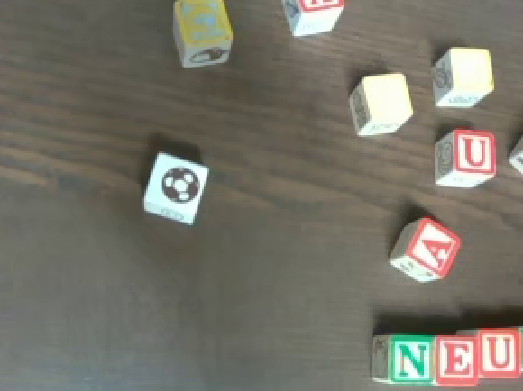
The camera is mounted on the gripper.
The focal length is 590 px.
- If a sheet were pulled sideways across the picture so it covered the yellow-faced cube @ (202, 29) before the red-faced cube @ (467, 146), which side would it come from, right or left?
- left
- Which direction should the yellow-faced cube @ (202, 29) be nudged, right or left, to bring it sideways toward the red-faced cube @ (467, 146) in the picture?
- right
